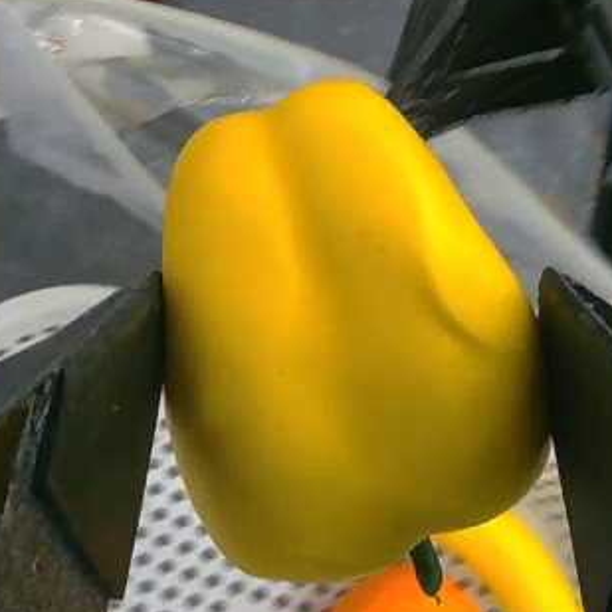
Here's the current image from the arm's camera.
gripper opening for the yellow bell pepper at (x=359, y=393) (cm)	6.3
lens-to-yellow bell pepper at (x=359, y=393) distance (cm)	12.2
